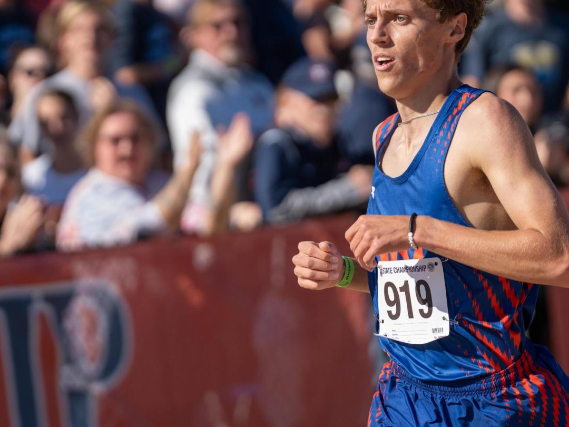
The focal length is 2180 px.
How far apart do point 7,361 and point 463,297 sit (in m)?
5.07

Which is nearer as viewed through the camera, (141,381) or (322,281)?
(322,281)

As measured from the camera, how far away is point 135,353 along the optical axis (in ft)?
38.0

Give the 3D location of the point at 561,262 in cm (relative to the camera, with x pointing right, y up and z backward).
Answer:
(75, -13, -587)

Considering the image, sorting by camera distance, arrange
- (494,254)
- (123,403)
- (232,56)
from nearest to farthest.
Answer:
(494,254)
(123,403)
(232,56)

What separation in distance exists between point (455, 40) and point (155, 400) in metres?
5.49

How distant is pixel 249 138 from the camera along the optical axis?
13.2m

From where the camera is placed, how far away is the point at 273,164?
1309 cm

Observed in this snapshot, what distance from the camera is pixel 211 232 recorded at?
41.4 ft

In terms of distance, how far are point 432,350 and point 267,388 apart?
569 centimetres

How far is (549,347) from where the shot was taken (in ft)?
44.5

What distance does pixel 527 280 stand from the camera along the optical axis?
5.96 metres

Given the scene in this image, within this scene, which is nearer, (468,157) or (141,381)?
(468,157)

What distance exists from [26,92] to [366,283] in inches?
277

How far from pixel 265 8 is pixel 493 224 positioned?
917cm

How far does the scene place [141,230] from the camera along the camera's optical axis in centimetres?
1224

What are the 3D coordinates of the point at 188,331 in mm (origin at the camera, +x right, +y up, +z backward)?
(-518, -640, -11806)

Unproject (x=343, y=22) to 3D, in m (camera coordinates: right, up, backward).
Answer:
(0.45, 1.48, -16.86)

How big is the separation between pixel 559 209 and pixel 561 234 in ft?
0.28

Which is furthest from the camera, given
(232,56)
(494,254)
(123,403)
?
(232,56)

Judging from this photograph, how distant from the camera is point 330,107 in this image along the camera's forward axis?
1385 cm

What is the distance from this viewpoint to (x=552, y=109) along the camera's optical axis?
618 inches
